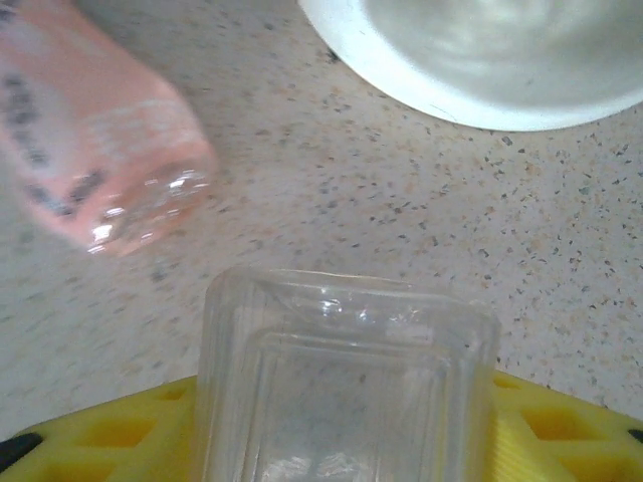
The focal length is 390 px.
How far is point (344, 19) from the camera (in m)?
0.168
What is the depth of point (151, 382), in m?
0.171
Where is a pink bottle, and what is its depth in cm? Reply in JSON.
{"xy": [111, 153], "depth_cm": 11.9}
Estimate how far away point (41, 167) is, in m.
0.120
